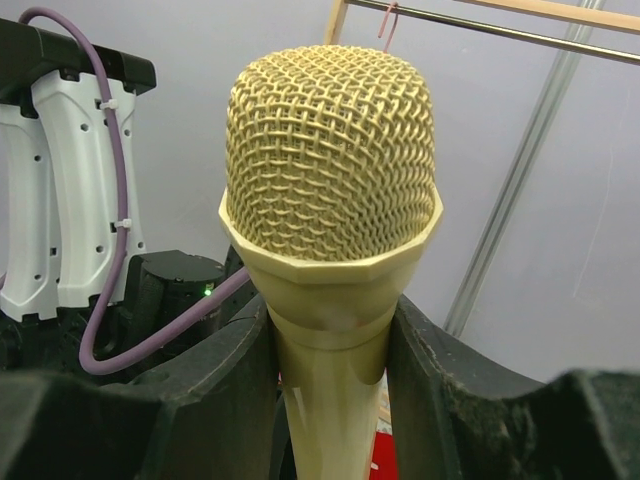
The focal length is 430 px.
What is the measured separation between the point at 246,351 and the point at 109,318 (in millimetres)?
268

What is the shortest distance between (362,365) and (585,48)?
21.23 inches

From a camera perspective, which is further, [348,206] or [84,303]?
[84,303]

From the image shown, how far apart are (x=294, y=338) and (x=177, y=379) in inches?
1.59

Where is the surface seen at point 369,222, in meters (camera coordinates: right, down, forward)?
(0.010, -0.003, 0.086)

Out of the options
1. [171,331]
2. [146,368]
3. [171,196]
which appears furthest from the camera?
[171,196]

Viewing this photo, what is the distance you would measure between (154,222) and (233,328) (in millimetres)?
696

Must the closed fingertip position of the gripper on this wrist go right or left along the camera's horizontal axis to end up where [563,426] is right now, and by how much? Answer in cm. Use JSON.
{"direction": "right", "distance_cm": 1.6}

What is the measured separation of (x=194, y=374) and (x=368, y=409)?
6.6cm

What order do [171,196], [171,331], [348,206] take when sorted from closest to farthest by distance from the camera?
[348,206], [171,331], [171,196]

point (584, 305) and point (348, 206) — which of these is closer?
point (348, 206)

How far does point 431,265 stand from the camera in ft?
3.063

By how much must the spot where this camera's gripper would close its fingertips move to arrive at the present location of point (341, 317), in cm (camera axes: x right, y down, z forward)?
(0.1, -0.2, -4.9)

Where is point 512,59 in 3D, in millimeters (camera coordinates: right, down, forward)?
(364, -341, 803)

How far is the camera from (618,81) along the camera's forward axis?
0.726 meters

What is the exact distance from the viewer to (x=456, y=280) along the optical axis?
38.12 inches

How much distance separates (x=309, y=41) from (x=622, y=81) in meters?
0.537

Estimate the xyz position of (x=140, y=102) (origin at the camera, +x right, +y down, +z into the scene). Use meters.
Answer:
(-0.276, -0.212, 0.675)

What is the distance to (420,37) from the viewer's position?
2.452 feet

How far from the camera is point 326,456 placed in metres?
0.132

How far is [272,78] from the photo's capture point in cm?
8.6

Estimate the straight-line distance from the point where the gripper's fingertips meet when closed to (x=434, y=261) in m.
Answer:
0.820

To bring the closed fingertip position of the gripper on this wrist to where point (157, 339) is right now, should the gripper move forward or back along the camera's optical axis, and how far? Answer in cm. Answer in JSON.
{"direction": "forward", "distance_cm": 12.4}

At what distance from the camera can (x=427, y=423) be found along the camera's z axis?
7.3cm

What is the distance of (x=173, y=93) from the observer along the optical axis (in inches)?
26.81

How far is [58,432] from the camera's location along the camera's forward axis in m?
0.036

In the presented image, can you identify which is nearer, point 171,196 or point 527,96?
point 171,196
